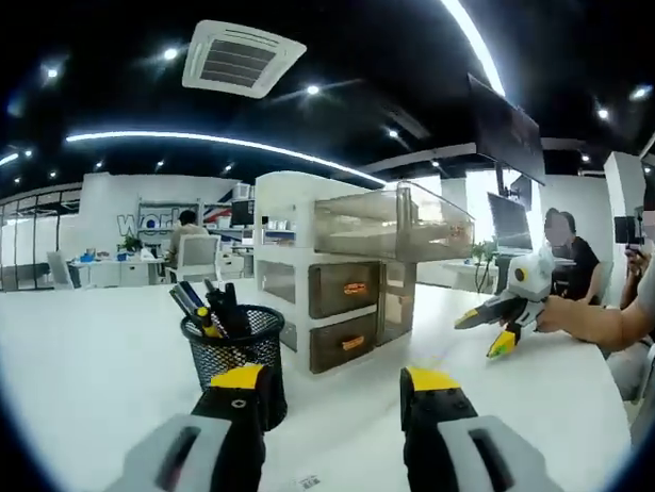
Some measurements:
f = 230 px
> Estimate depth: the surface at (410, 136).
~12 feet
> How far is the surface at (195, 98) from where the picture was taken?
~7 feet
> Does the surface at (420, 314) sit beyond the 0.9 feet mark from the camera?
yes
> am i right that the surface at (416, 315) is further from camera than the surface at (313, 326)
yes
> Is the surface at (227, 219) out past 30 feet from the camera?
no
> What depth would a depth sensor at the camera report for the surface at (438, 100)?
~8 feet
